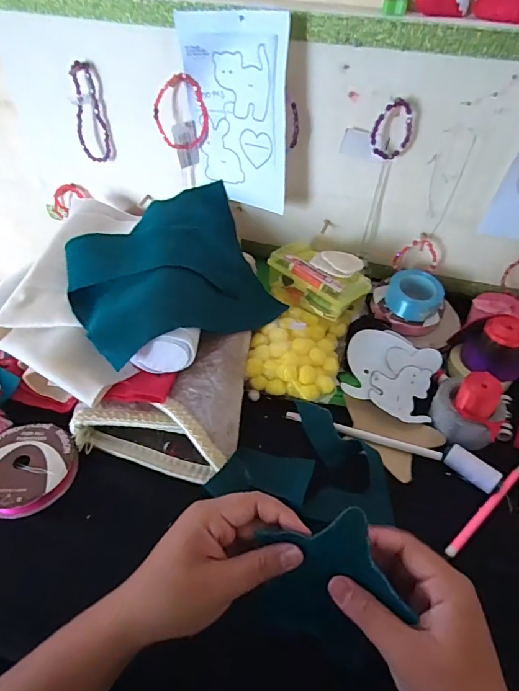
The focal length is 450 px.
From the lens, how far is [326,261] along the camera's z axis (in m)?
0.561

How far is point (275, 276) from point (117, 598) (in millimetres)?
429

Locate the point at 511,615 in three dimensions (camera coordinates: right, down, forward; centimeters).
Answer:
(22.6, 24.3, 40.2)

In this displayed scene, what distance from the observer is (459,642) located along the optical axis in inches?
10.82

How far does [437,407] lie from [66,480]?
0.397 meters

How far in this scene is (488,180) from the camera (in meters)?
0.541

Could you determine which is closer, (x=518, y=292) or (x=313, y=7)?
(x=313, y=7)

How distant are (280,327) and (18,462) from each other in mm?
325

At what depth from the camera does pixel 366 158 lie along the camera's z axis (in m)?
0.557

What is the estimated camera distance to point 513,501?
0.439 m

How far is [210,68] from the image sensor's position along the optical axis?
540mm

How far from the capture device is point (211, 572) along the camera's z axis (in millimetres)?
309

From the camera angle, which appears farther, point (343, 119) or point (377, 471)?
point (343, 119)

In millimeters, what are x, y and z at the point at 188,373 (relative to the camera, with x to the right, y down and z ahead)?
(-79, 31, 498)

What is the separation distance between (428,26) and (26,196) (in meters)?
0.677

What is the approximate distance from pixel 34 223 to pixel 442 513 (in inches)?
31.82

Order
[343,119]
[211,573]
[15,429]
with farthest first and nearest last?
[343,119] → [15,429] → [211,573]

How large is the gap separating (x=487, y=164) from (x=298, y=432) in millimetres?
388

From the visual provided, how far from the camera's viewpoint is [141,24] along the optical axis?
528mm

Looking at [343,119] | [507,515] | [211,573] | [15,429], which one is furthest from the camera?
[343,119]

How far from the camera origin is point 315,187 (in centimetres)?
60.5

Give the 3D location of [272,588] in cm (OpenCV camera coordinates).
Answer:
(1.0, 18.0, 32.9)
